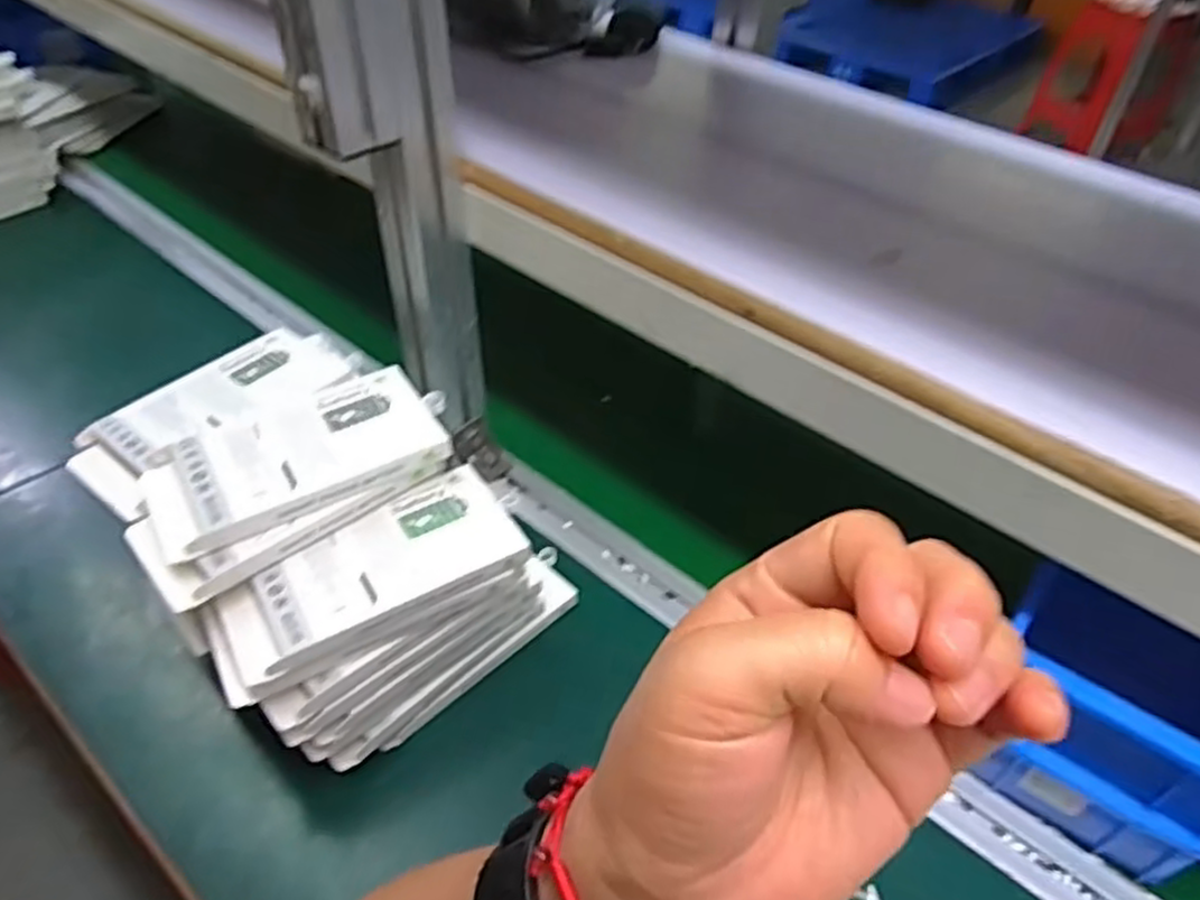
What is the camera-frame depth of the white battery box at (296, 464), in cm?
44.9
